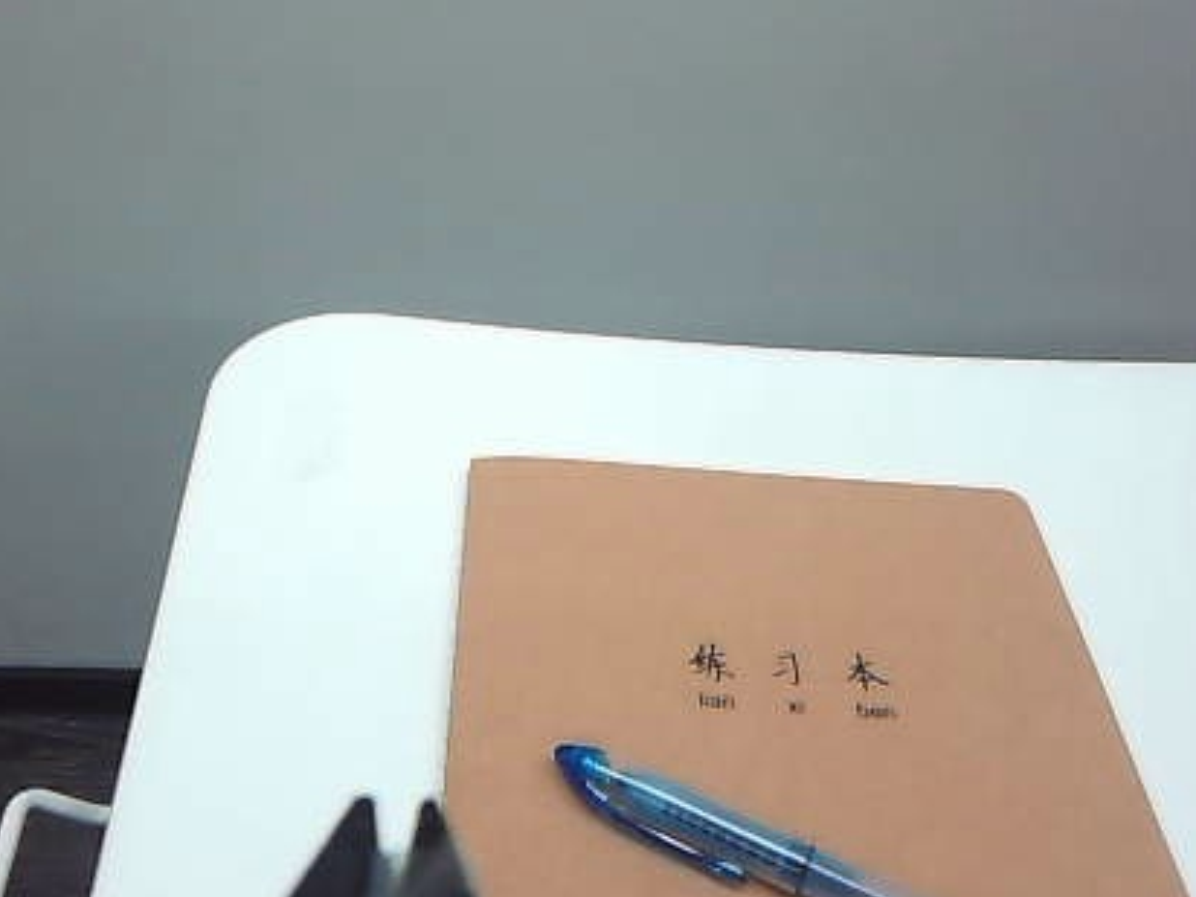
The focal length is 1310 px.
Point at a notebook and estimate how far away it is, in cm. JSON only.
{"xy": [846, 654], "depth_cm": 36.7}
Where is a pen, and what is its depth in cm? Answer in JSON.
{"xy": [657, 811], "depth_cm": 31.4}
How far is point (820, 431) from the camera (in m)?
0.45
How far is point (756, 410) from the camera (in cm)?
45.5
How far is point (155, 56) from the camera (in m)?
0.77
